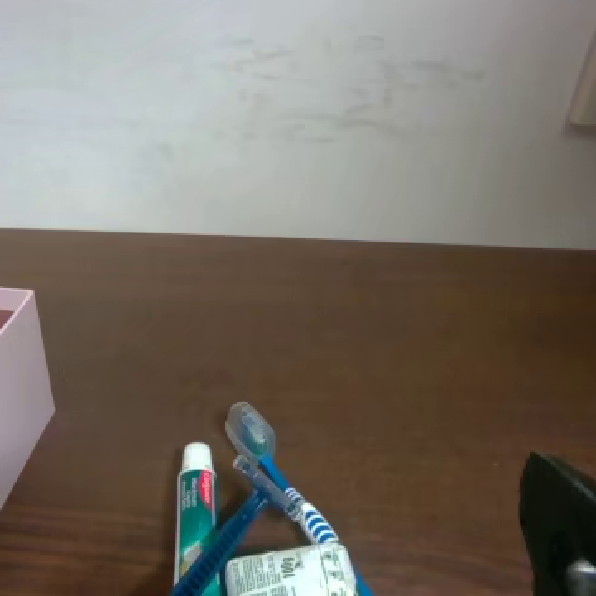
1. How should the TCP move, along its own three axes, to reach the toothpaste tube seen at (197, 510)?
left: 12 millimetres / down: 137 millimetres / forward: 127 millimetres
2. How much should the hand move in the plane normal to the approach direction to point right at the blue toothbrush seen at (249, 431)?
right: 16 millimetres / down: 135 millimetres
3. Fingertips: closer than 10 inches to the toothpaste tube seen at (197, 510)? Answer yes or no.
yes
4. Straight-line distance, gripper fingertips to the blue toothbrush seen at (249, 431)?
around 231 millimetres
